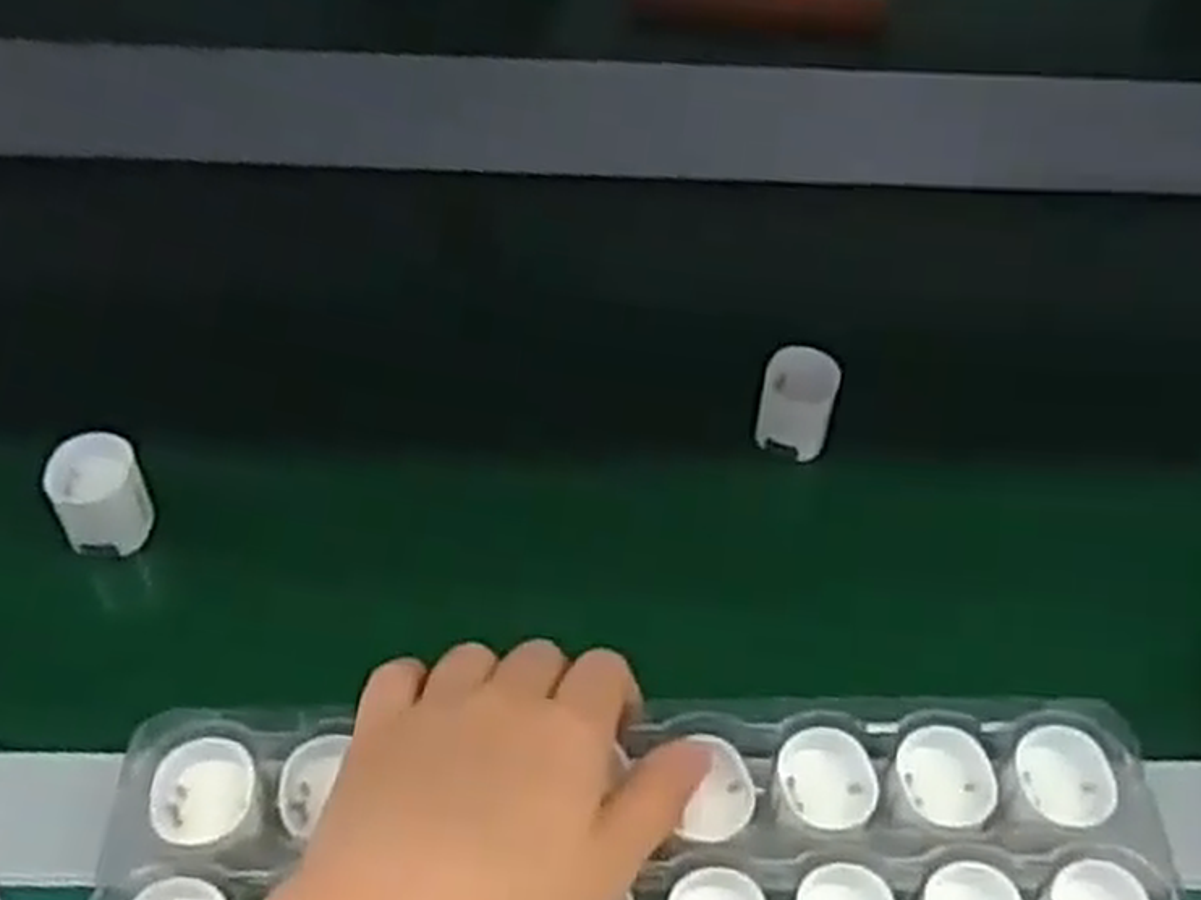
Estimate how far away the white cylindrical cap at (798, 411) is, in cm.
50.5
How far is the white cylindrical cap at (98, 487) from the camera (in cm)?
45.5
